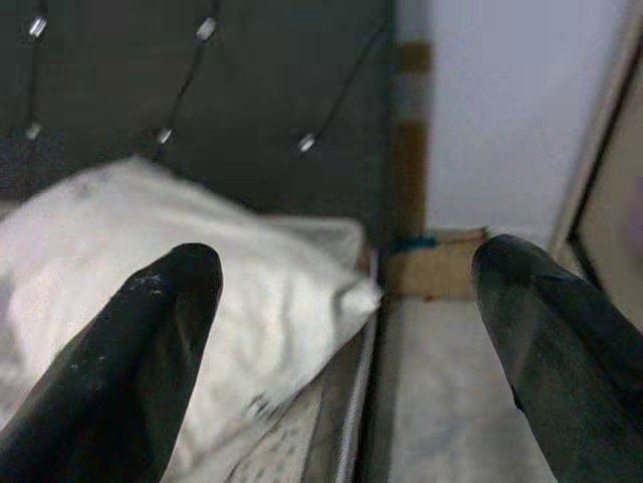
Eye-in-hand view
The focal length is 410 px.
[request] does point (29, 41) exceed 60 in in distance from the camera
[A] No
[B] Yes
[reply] [A]
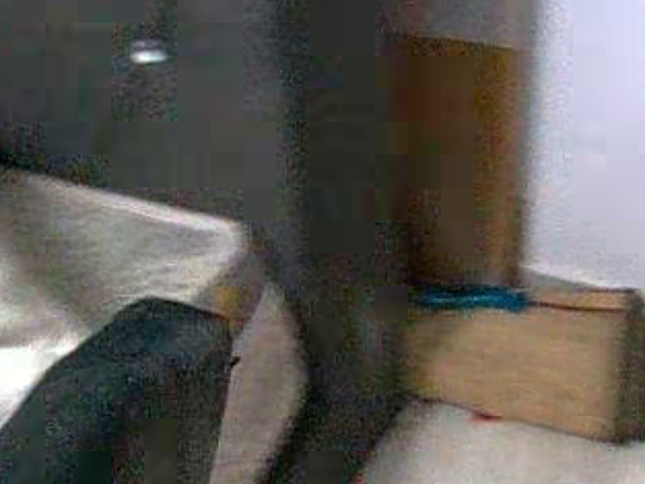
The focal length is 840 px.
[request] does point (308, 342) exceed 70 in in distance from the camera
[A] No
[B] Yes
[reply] [A]
